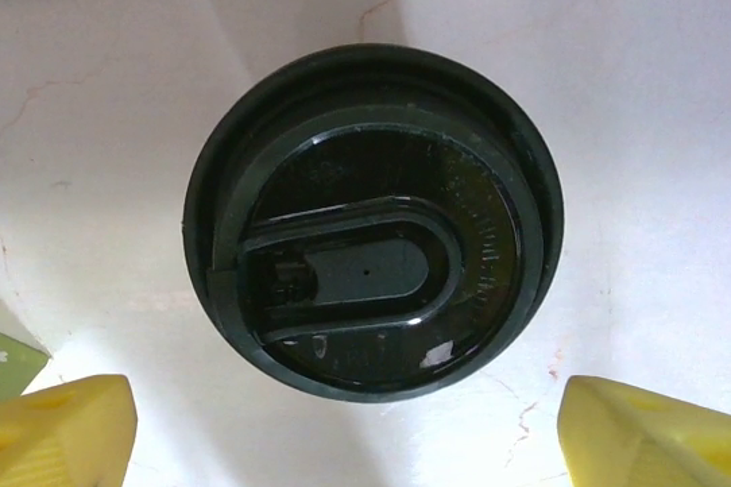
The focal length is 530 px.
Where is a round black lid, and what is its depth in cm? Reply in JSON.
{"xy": [374, 219], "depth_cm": 10.4}
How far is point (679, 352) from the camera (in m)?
0.264
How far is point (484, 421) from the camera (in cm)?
27.7
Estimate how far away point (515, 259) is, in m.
0.112
